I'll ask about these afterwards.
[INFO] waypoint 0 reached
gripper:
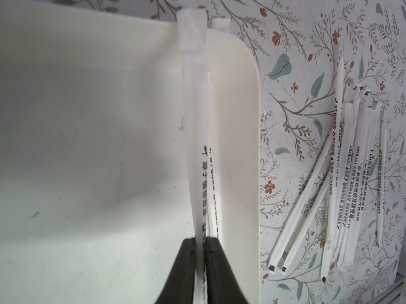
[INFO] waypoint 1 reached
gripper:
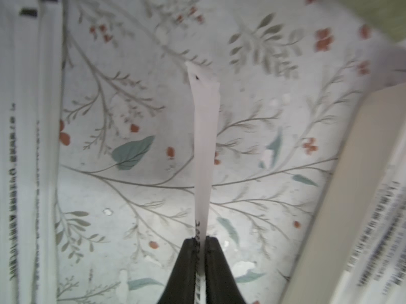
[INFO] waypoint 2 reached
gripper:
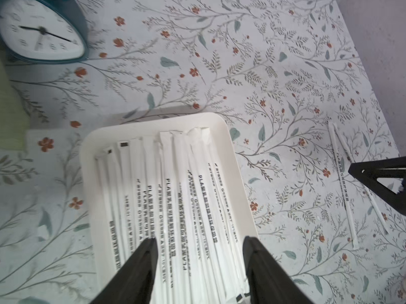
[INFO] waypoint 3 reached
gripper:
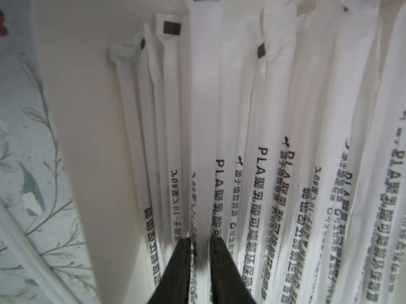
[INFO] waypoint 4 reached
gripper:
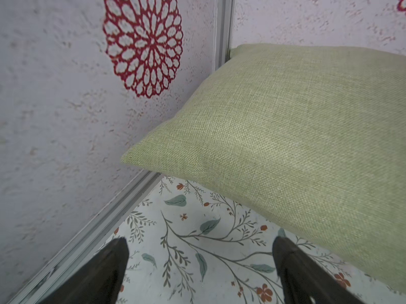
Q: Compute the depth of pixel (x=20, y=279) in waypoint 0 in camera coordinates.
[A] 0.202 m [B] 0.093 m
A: [B]
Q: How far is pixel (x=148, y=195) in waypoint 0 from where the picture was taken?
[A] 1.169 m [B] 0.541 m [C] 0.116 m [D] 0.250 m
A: [C]
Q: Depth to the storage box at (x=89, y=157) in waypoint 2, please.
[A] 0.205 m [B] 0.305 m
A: [A]
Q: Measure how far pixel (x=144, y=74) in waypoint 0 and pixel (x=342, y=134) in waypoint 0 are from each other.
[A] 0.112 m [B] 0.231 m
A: [B]
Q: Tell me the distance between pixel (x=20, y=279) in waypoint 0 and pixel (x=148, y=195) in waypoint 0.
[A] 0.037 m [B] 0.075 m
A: [B]
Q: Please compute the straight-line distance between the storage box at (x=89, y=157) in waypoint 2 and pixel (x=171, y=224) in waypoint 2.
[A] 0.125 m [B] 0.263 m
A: [A]
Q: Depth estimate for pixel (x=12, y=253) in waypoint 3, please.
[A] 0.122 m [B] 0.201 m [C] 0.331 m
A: [A]
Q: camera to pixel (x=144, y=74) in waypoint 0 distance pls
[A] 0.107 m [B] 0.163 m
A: [A]
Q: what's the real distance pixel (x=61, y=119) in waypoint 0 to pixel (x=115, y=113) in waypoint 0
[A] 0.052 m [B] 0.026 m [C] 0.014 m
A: [B]
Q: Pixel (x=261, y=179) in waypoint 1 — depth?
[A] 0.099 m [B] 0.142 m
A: [B]
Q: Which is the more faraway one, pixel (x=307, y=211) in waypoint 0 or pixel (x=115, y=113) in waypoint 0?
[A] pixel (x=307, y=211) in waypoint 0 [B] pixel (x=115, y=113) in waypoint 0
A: [A]
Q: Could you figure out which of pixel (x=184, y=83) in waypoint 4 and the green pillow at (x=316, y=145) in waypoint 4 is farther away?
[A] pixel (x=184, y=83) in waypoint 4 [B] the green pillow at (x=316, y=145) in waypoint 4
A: [A]
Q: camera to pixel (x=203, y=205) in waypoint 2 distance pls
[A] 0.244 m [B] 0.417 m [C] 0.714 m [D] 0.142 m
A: [A]
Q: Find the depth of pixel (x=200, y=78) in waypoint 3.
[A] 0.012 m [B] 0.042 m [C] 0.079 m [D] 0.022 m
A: [C]
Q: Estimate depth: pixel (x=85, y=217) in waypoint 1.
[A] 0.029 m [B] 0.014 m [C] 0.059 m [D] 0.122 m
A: [D]
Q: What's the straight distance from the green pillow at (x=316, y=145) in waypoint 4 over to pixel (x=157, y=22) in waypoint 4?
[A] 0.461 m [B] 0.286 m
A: [B]
